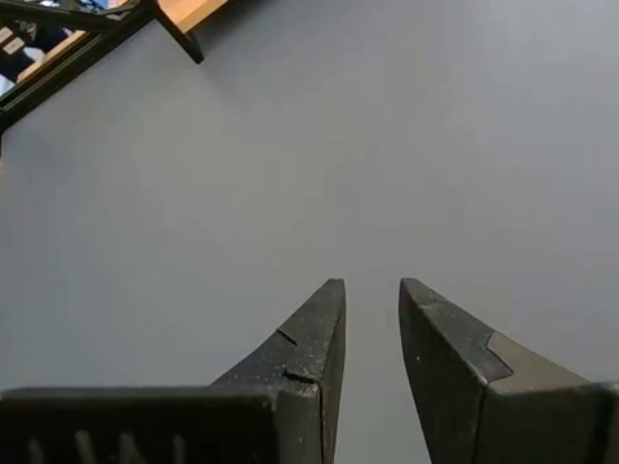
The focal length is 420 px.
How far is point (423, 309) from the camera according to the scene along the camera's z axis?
0.269ft

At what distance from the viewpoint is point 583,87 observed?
0.772 feet

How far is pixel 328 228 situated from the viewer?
0.276 meters

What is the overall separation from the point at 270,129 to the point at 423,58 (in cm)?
13.6

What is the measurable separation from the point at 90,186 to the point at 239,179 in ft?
0.661

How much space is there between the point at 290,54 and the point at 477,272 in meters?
0.282

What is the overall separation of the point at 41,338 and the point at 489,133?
0.383 meters

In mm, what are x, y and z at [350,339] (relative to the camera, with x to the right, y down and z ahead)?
(23, 60, 232)

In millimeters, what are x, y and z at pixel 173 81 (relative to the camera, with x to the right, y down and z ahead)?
(-150, -167, 477)

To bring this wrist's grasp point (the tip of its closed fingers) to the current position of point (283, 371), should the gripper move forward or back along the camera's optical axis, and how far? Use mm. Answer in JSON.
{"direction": "back", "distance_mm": 46}

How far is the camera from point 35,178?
0.524 m

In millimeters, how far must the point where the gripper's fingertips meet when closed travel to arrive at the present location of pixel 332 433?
39

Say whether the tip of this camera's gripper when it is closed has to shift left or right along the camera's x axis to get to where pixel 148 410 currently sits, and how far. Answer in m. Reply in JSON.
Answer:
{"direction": "left", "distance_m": 0.033}

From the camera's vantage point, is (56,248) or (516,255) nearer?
(516,255)

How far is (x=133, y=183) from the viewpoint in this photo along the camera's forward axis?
0.412 m

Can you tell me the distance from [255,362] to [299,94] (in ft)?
1.062

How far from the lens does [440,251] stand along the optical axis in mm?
230

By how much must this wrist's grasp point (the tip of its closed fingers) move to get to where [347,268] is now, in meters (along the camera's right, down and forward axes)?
(0.003, 0.004, 0.147)

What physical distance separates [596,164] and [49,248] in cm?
46.7

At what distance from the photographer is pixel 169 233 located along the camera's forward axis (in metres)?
0.350

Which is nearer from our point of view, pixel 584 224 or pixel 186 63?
pixel 584 224

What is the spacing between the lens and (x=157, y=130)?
0.440 m

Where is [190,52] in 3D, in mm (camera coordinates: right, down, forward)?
(-131, -200, 476)

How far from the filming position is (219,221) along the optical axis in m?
0.328

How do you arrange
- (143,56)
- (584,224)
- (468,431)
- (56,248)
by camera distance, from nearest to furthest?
(468,431), (584,224), (56,248), (143,56)

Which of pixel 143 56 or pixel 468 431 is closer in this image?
pixel 468 431

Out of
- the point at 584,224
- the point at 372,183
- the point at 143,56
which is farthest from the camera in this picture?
the point at 143,56
